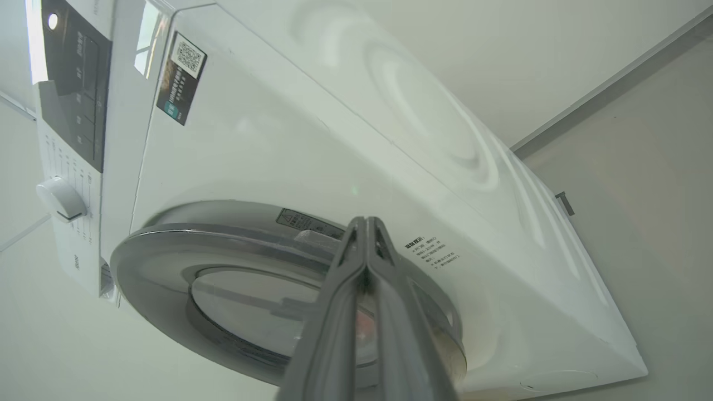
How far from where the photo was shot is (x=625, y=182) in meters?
0.573

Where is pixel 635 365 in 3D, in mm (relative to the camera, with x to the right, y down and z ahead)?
(392, 206, 363)

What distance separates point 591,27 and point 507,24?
0.607 ft

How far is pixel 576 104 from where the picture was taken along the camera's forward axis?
70.6 cm

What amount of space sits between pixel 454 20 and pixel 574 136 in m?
0.463

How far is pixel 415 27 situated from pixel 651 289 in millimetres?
698

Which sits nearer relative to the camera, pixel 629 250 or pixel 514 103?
pixel 629 250

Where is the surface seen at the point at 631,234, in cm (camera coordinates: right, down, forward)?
(52.6, 3.0, 50.6)

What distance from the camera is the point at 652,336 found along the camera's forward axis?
0.400 metres

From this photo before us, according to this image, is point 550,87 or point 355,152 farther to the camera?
point 550,87

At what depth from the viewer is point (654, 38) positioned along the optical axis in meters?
0.571

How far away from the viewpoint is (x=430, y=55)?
2.226ft

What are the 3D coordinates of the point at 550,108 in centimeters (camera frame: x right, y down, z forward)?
(51.5, -29.4, 72.2)

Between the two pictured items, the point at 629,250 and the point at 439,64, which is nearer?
the point at 629,250

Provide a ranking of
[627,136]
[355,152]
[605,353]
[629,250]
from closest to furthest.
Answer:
[355,152] < [605,353] < [629,250] < [627,136]

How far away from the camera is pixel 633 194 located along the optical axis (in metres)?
0.545

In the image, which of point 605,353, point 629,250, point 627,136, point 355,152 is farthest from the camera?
point 627,136

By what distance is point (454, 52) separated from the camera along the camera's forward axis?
668mm

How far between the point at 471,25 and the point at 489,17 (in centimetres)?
4.0

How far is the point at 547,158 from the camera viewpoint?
2.606ft

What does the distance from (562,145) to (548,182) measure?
13.7cm

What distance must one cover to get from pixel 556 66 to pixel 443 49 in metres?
0.275

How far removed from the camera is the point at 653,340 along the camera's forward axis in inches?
15.62
